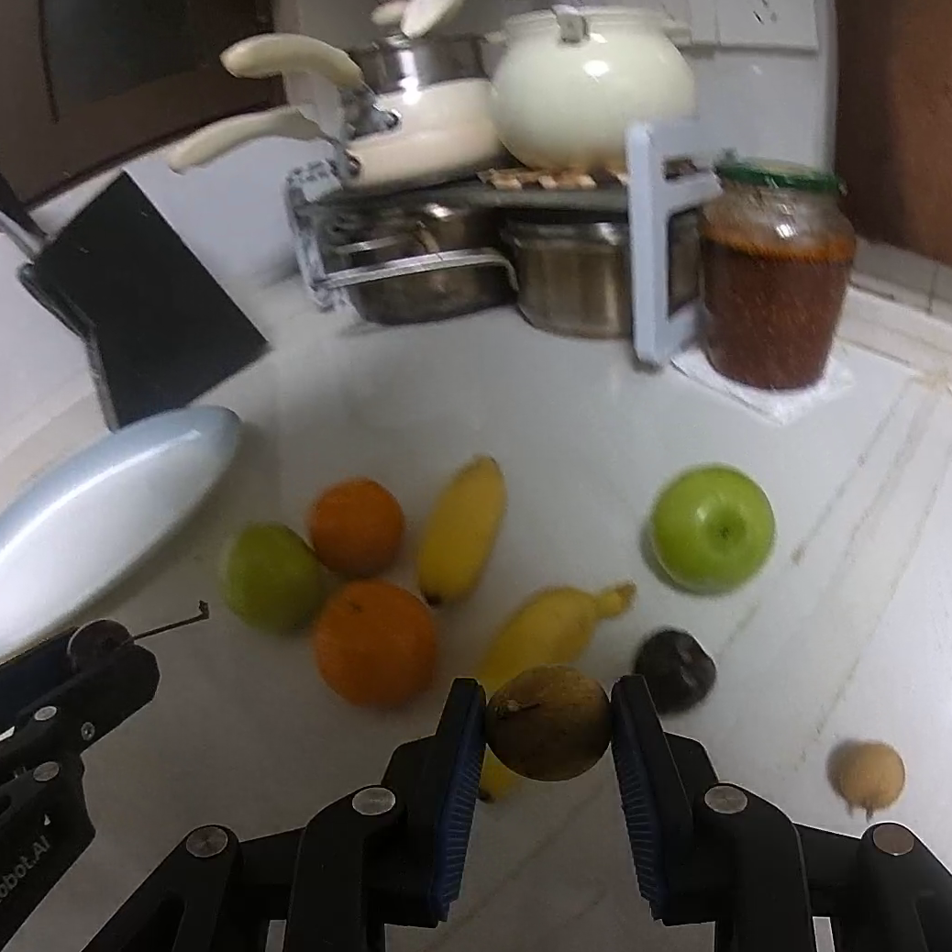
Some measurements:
Operator: If a crop box centered on the small round brown fruit at 546,723 were slid until it was centered on the jar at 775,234, would it slide left or right?
Robot: Right
Operator: If your eyes travel down the frame, which of the banana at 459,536 or the small round brown fruit at 546,723 is the final one they meet?
Robot: The small round brown fruit
Operator: Packing a shelf left to right in the order shown in the photo, does the jar go in before or after the small round brown fruit at 546,723?
Robot: After
Operator: For a loop over y counting down from height-1 in top-left-origin pixel coordinates, which is reached first, the green apple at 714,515 or the dark fruit at 673,665?
Robot: The dark fruit
Operator: A sideways reach starts at the dark fruit at 673,665 and ends at the banana. Which image direction is that, left or right?
Robot: Left
Operator: Does the green apple appear somewhere other than right of the photo's centre?
Robot: No
